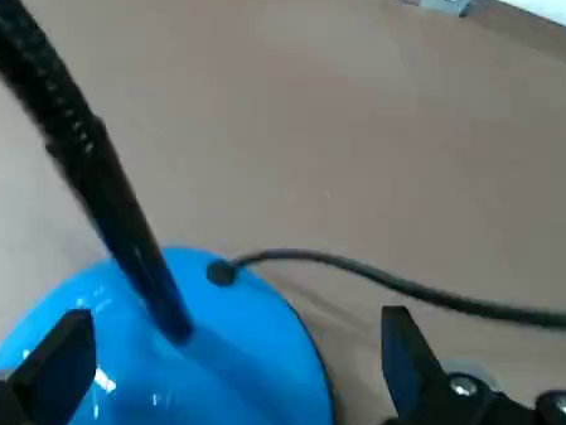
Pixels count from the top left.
**Question:** How much should the hand move up or down, in its own frame, to line up with the blue disc?
a: down by 25 mm
b: up by 25 mm
**Answer:** a

**Question:** Tell me the sideways distance I'd have to cover to line up with the blue disc. Answer in mm.
**Answer:** right by 1 mm

**Question:** Estimate how far from the lens the blue disc is.
a: 162 mm
b: 544 mm
c: 297 mm
**Answer:** a

